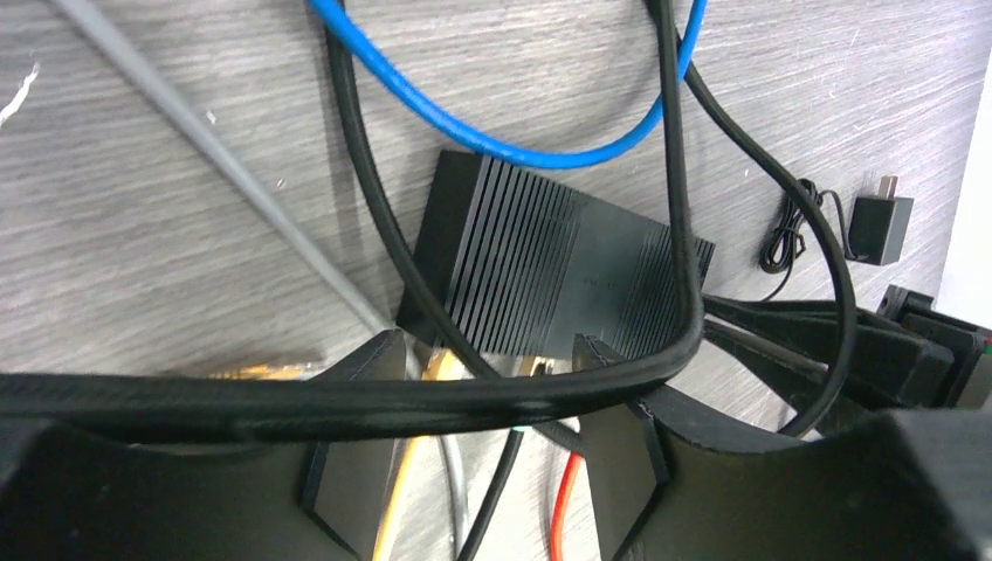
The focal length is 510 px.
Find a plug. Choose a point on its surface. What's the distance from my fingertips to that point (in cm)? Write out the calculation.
Where the fingertips would meet: pixel (485, 344), depth: about 14.9 cm
Plug: pixel (880, 219), depth: about 36.4 cm
Ahead = object depth - fingertip depth = 36.4 - 14.9 = 21.5 cm
Right of the fingertips: about 28.3 cm
Down from the fingertips: about -6.4 cm
Straight-line distance = sqrt(ahead^2 + right^2 + down^2) = sqrt(21.5^2 + 28.3^2 + (-6.4)^2) = 36.1 cm
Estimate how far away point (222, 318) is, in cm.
15.3
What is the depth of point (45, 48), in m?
0.12
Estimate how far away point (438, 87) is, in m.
0.17
